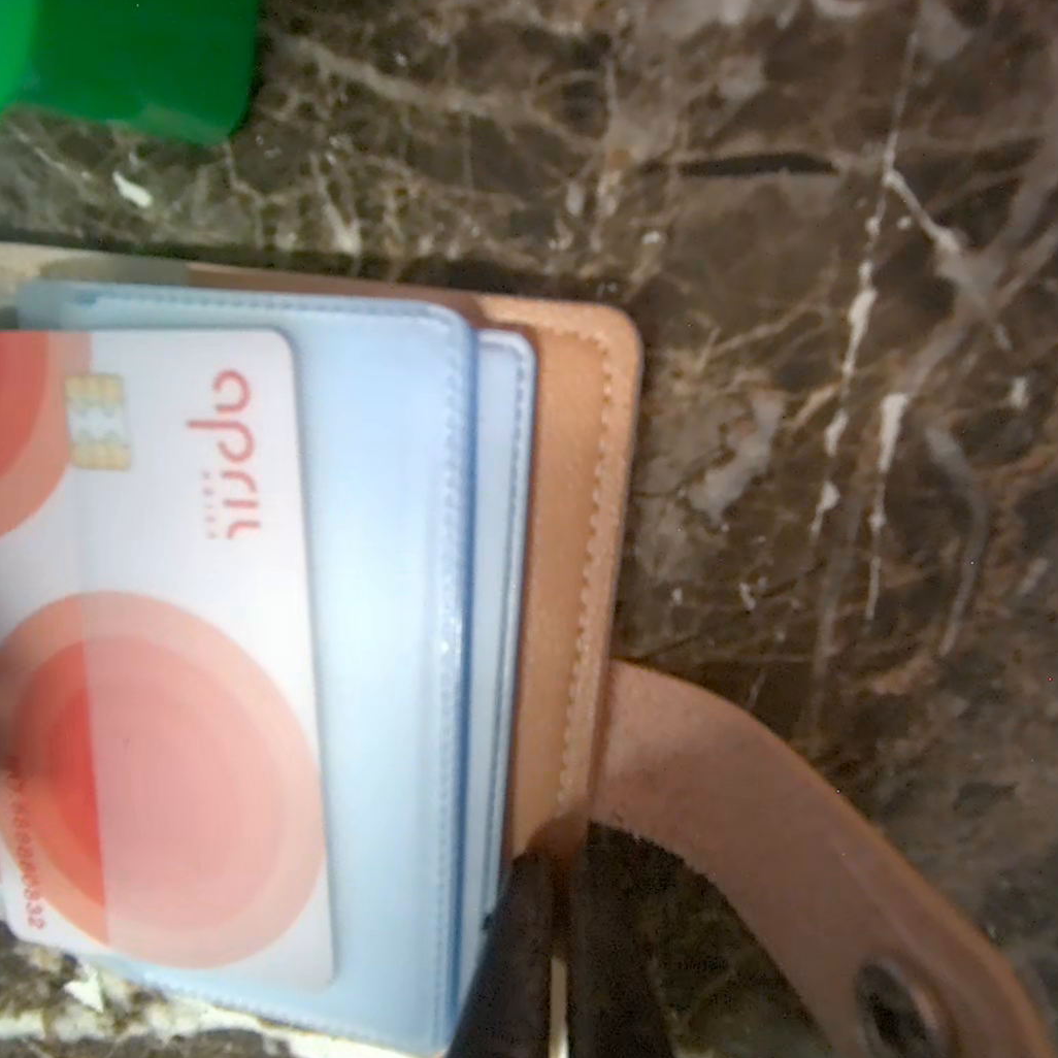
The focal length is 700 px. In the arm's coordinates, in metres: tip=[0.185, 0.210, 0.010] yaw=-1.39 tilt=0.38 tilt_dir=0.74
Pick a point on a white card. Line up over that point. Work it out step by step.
White card: pixel (169, 621)
Going straight down, the gripper lands at: (554, 880)
Gap right in the image ≈ -0.046 m
Gap up in the image ≈ 0.035 m
Image right, in the arm's axes = (cos(yaw), sin(yaw)) = (cos(-1.39), sin(-1.39)) = (0.180, -0.984)
Image up, in the arm's axes = (-sin(yaw), cos(yaw)) = (0.984, 0.180)
Move = gap right × image right + gap up × image up = -0.046 × (0.180, -0.984) + 0.035 × (0.984, 0.180) = (0.026, 0.052) m
Goal = tip + move = (0.185, 0.210) + (0.026, 0.052) = (0.211, 0.262) m
Length of the move = √(0.026² + 0.052²) = 0.058 m
Lined up to begin with (within 0.02 m)? 0.058 ≥ 0.02, so no
